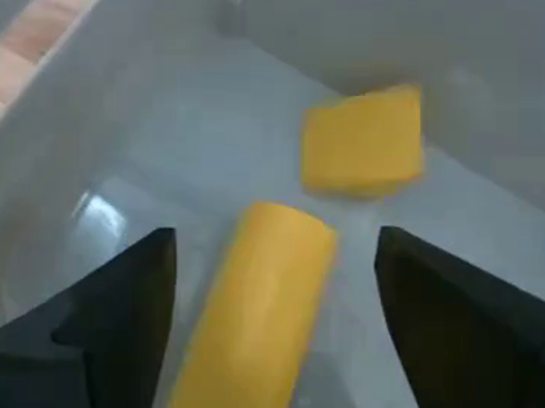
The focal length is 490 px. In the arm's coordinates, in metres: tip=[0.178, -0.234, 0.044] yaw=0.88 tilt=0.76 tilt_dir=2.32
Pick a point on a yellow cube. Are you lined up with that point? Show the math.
Yellow cube: at (361, 140)
Going straight down, the gripper lands at: (267, 263)
Error right in the image ≈ 0.034 m
Error up in the image ≈ 0.042 m
Image right, in the arm's axes = (cos(yaw), sin(yaw)) = (cos(0.88), sin(0.88)) = (0.637, 0.771)
Image up, in the arm's axes = (-sin(yaw), cos(yaw)) = (-0.771, 0.637)
Move = error right × image right + error up × image up = 0.034 × (0.637, 0.771) + 0.042 × (-0.771, 0.637) = (-0.011, 0.053) m
New position = tip + move = (0.178, -0.234) + (-0.011, 0.053) = (0.167, -0.181) m
Distance to move = √((-0.011)² + 0.053²) = 0.054 m
Lined up (within 0.02 m)? 0.054 ≥ 0.02, so no
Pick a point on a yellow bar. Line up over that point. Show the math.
Yellow bar: at (254, 291)
Going straight down, the gripper lands at: (267, 263)
Error right in the image ≈ -0.003 m
Error up in the image ≈ -0.007 m
Image right, in the arm's axes = (cos(yaw), sin(yaw)) = (cos(0.88), sin(0.88)) = (0.637, 0.771)
Image up, in the arm's axes = (-sin(yaw), cos(yaw)) = (-0.771, 0.637)
Move = error right × image right + error up × image up = -0.003 × (0.637, 0.771) + (-0.007) × (-0.771, 0.637) = (0.003, -0.007) m
New position = tip + move = (0.178, -0.234) + (0.003, -0.007) = (0.181, -0.241) m
Distance to move = √(0.003² + (-0.007)²) = 0.008 m
Lined up before the move (within 0.02 m)? 0.008 < 0.02, so yes
